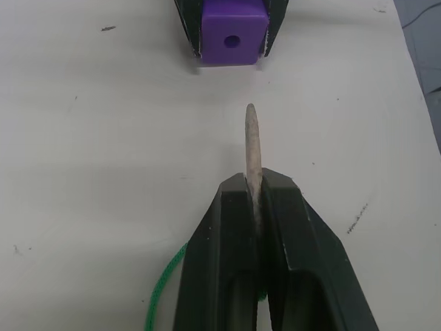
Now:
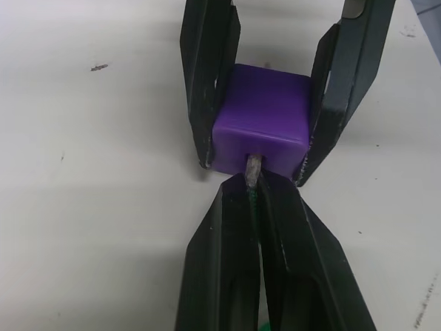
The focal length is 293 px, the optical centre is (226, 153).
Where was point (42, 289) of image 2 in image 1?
[60, 180]
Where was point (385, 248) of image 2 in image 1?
[330, 166]
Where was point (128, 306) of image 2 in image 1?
[124, 194]
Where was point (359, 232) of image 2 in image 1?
[311, 154]
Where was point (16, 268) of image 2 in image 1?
[41, 165]
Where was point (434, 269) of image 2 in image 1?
[368, 183]
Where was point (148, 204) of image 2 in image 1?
[143, 126]
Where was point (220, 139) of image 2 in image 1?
moved
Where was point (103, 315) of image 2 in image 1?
[105, 199]
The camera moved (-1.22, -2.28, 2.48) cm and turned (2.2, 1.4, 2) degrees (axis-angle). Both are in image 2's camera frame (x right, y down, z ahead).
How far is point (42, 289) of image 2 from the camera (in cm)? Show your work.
Same point in image 1: (60, 180)
Lens distortion: small
With the camera's turn undone = (60, 180) rotated by (-2.2, -1.4, -2) degrees = (51, 198)
Shift in y = 198 − 289 = -91 px
Pixels from centre = 198 − 153 = 45 px
Depth = (focal length × move down − pixels from centre × move ahead) / shift = (293 × (-2.28) − 45 × 2.48) / (-91) = (-668.04 − 111.6) / (-91) = -779.64 / (-91) = 8.6 cm
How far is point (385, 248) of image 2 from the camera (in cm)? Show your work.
Same point in image 1: (330, 166)
Lens distortion: small
With the camera's turn undone = (330, 166) rotated by (-2.2, -1.4, -2) degrees = (323, 174)
Shift in y = 174 − 248 = -74 px
Pixels from centre = 174 − 153 = 21 px
Depth = (focal length × move down − pixels from centre × move ahead) / shift = (293 × (-2.28) − 21 × 2.48) / (-74) = (-668.04 − 52.08) / (-74) = -720.12 / (-74) = 9.7 cm
